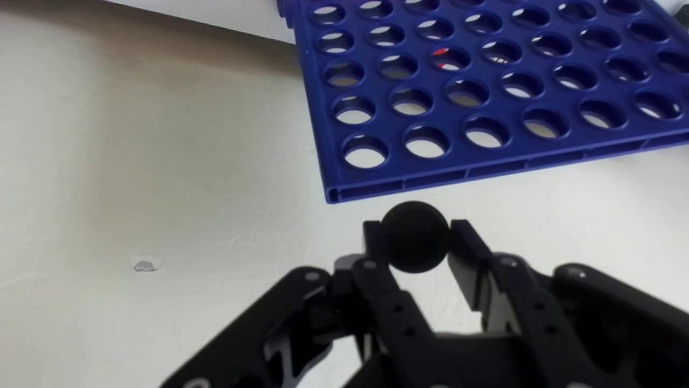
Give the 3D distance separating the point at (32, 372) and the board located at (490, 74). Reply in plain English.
319 millimetres

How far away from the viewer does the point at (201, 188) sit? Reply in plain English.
The point at (201, 188) sits about 332 millimetres away.

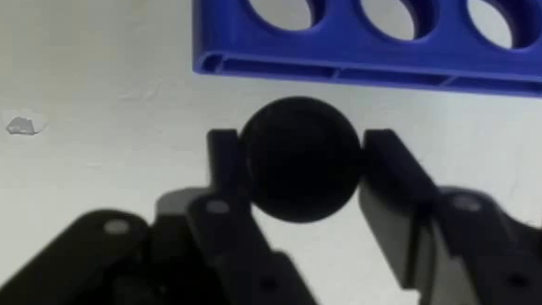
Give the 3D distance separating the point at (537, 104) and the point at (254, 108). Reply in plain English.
154 millimetres

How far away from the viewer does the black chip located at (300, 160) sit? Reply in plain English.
The black chip located at (300, 160) sits about 168 millimetres away.

